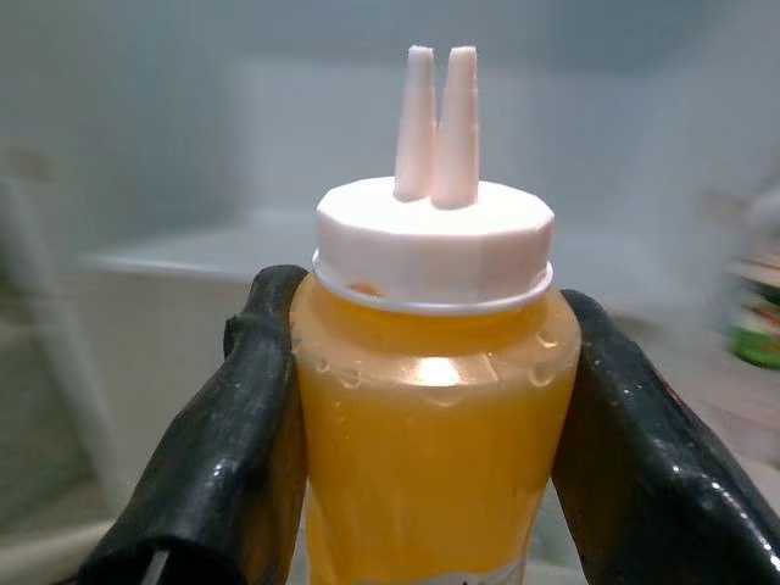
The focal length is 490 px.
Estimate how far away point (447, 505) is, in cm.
6.8
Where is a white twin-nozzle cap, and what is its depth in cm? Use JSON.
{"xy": [429, 240], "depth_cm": 5.8}
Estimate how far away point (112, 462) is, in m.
0.319
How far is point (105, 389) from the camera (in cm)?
29.6
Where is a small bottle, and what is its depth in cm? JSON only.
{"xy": [436, 340], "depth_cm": 6.2}
